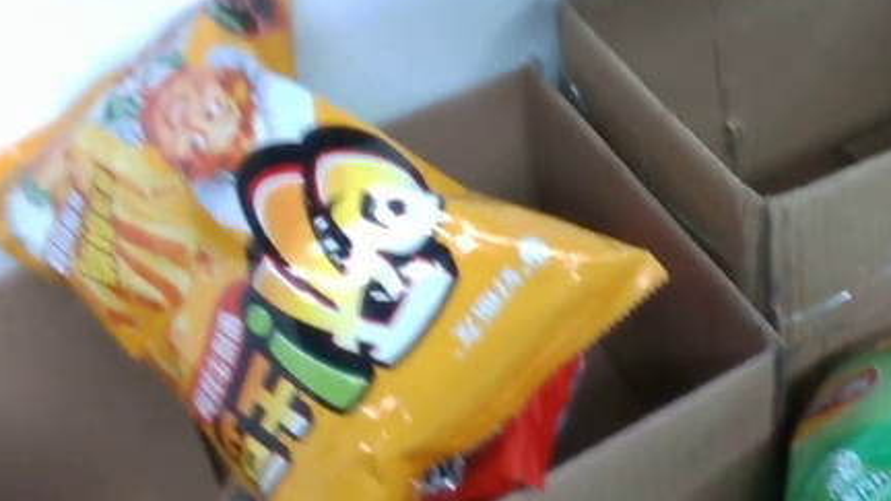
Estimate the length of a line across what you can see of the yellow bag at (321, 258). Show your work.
Real span: about 18.9 cm
Edge pixels: (136, 61), (487, 435)
Span in the image = sqrt((487 - 136)^2 + (435 - 61)^2) = 513 px
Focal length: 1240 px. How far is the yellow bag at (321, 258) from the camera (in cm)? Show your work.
Distance from the camera = focal length * real span / span in the image = 1240 * 18.9 / 513 = 45.7 cm
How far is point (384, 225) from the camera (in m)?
0.422
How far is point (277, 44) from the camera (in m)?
0.477
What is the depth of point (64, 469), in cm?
58.1
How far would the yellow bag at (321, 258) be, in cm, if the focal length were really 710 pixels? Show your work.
Distance from the camera = focal length * real span / span in the image = 710 * 18.9 / 513 = 26.2 cm
